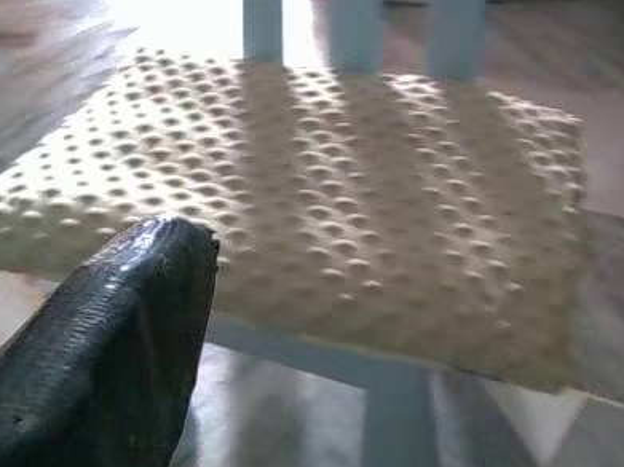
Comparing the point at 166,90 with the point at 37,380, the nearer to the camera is the point at 37,380.
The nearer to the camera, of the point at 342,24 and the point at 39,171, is the point at 39,171.
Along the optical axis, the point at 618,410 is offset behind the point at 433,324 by 32.8 centimetres.
